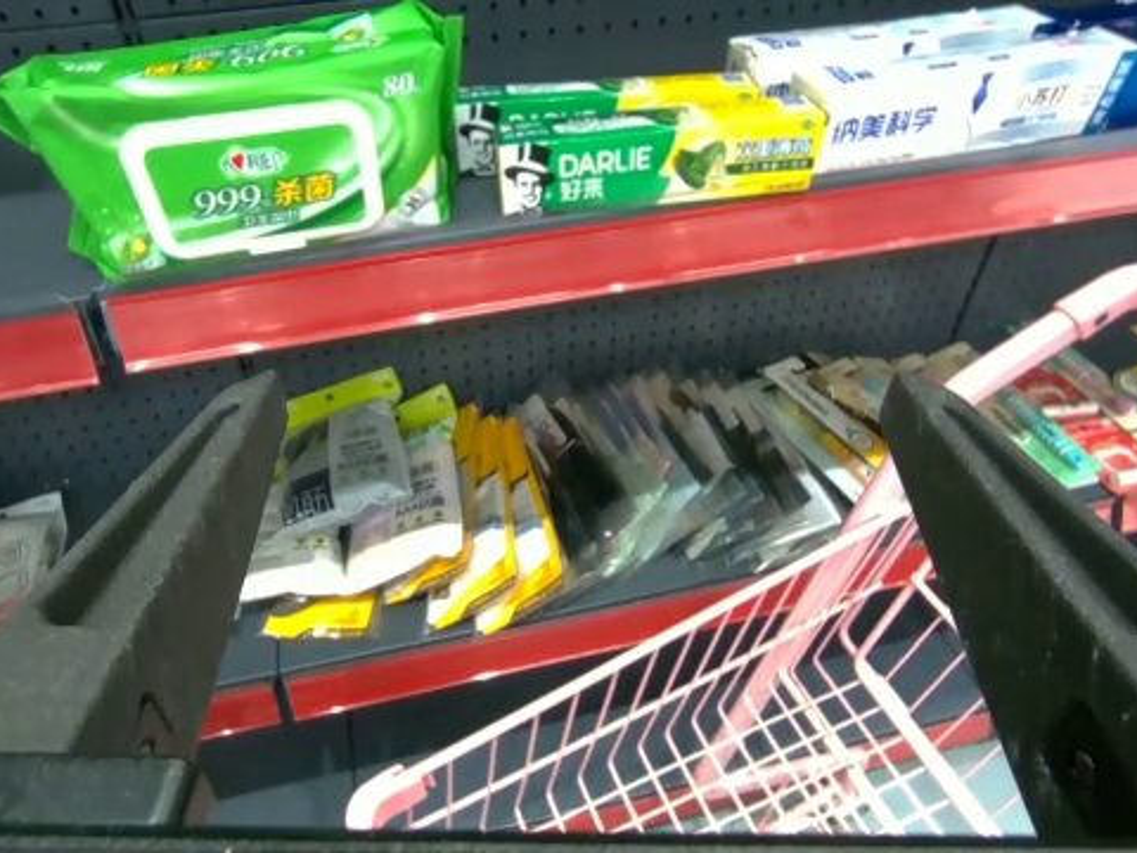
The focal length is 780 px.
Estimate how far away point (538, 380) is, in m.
0.89
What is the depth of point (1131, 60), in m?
0.47
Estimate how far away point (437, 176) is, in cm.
40.6
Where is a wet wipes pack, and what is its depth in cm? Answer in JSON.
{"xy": [257, 140], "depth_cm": 35.5}
